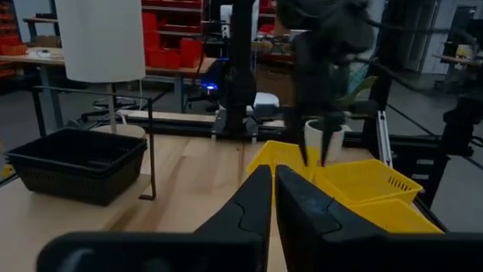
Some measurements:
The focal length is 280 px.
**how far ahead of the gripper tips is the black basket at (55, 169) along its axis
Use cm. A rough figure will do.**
23 cm.

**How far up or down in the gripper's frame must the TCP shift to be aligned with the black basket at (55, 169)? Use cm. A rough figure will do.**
12 cm down.

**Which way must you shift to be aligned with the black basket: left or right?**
Left.

